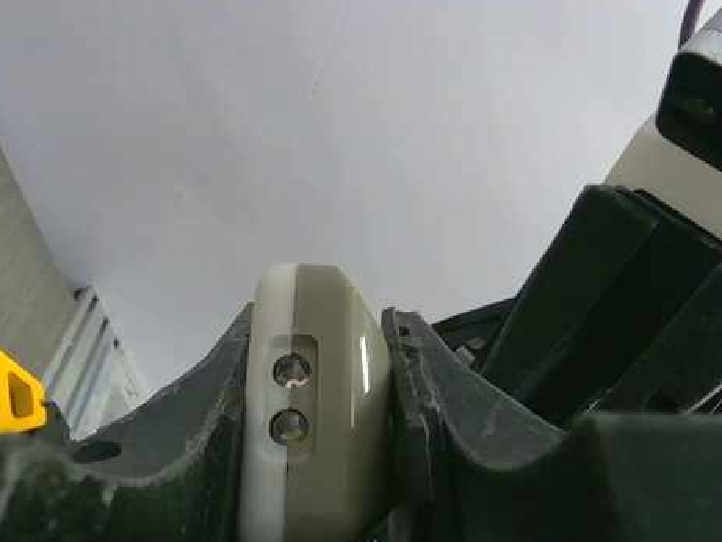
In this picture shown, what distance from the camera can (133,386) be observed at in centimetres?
79.8

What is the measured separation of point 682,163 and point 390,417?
15.0cm

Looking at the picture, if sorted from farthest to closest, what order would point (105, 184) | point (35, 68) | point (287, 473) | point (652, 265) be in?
point (105, 184), point (35, 68), point (652, 265), point (287, 473)

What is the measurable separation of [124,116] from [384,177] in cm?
28.6

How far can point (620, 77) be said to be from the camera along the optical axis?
0.762 meters

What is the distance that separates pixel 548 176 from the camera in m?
0.795

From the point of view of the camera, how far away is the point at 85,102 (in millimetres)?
673

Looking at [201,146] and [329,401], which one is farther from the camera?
[201,146]

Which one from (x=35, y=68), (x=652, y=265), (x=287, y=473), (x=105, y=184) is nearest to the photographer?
(x=287, y=473)

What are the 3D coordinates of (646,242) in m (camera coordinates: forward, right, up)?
(0.200, 0.084, 0.009)

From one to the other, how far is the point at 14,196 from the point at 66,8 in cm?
18.9

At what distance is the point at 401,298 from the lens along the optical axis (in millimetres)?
827

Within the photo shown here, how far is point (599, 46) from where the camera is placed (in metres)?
0.743

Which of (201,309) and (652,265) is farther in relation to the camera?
(201,309)

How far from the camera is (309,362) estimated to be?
0.307 ft

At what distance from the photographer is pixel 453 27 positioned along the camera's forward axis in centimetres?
70.9

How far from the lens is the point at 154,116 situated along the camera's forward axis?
69.2cm

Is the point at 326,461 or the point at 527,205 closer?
the point at 326,461

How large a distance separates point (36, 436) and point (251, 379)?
49.5 centimetres

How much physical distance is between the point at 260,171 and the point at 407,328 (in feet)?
2.067

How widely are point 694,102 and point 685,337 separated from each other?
0.065m

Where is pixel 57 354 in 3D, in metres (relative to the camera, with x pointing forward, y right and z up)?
(0.631, -0.285, -0.078)

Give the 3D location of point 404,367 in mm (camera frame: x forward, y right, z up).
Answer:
(108, 7, -15)
